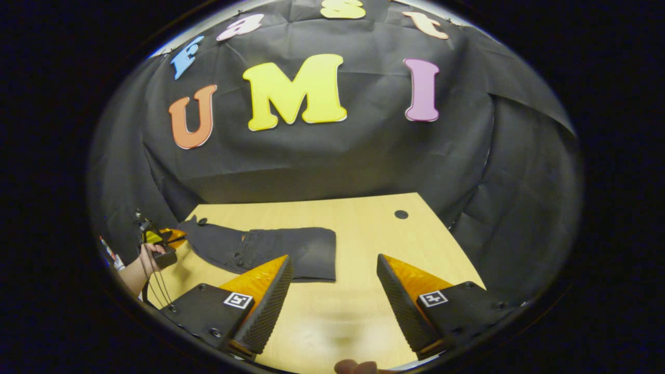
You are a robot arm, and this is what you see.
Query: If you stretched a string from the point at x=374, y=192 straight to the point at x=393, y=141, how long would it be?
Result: 26.9 centimeters.
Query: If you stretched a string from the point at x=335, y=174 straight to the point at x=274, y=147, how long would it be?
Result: 26.1 centimeters.
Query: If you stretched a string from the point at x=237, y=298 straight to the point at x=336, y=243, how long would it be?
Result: 45.3 centimeters.
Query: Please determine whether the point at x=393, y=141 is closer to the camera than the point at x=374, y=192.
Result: Yes.
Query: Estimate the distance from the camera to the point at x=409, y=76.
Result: 41.0 centimeters.
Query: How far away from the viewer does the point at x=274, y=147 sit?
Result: 53.7 centimeters.
